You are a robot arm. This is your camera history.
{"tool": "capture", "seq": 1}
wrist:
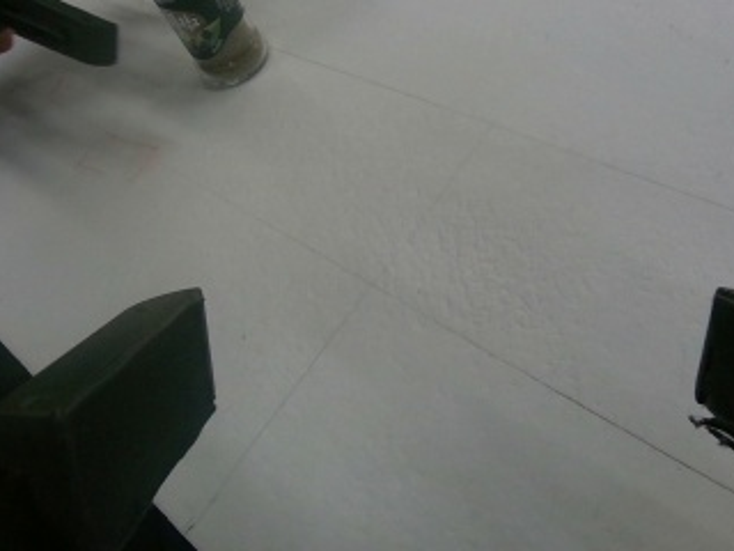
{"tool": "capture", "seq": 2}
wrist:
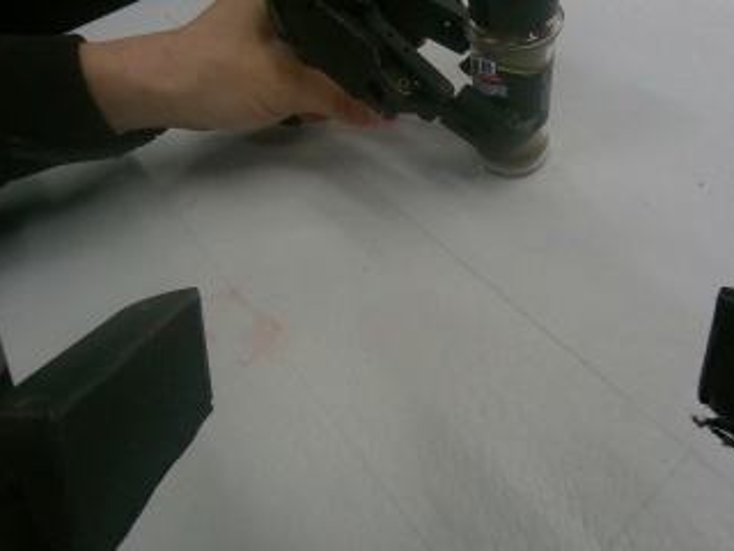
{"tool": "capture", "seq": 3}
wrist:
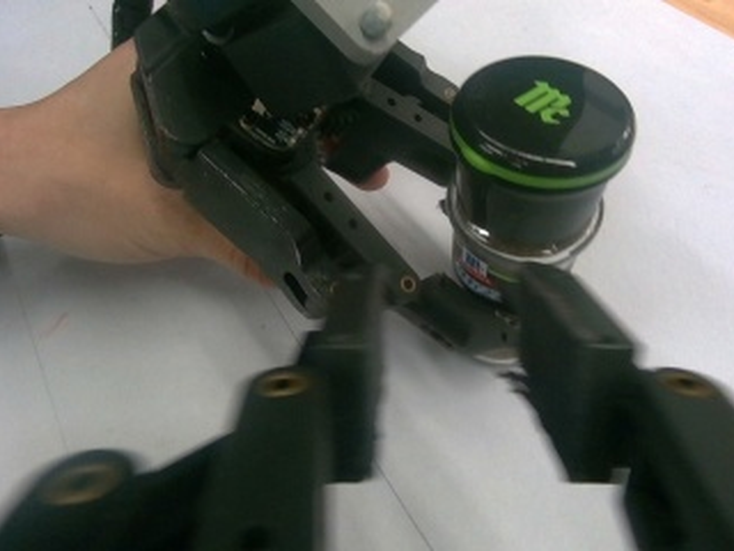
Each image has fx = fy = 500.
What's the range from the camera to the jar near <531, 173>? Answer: 9.9 centimetres
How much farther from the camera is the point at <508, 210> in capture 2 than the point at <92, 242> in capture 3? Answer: 8.0 centimetres
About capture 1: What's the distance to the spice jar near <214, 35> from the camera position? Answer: 25.7 centimetres
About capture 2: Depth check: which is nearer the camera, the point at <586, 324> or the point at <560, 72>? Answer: the point at <586, 324>
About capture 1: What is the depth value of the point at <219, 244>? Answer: 23.0 centimetres
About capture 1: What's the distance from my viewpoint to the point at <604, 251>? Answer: 18.0 centimetres
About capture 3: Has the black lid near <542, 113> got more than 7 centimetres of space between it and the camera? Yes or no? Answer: yes
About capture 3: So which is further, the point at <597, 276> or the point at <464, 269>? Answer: the point at <597, 276>
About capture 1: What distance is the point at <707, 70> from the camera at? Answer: 20.6 centimetres
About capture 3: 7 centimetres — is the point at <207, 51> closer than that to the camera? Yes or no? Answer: no
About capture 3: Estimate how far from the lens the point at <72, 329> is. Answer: 21.8 centimetres
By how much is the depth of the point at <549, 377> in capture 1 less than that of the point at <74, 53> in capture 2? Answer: 8.3 centimetres
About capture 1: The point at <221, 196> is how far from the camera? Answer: 24.4 centimetres
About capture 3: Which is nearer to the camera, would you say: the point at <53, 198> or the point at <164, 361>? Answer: the point at <53, 198>
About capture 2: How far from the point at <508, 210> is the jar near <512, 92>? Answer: 5.8 centimetres
